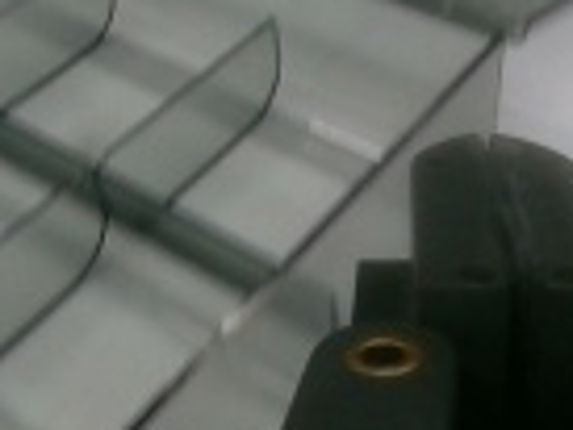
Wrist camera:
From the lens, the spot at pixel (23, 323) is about 8 in away.
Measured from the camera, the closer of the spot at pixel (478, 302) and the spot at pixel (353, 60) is the spot at pixel (478, 302).
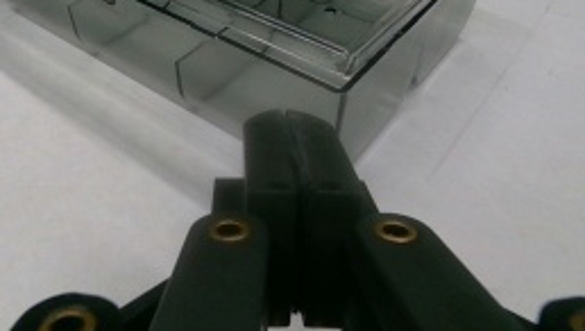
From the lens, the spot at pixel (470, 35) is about 9 in away.
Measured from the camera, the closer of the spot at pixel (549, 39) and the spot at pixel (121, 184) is the spot at pixel (121, 184).
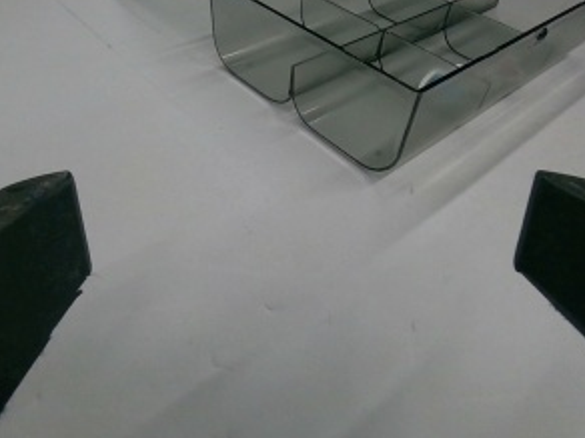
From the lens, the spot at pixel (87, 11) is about 10 in away.
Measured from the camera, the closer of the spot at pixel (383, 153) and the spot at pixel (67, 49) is the spot at pixel (383, 153).
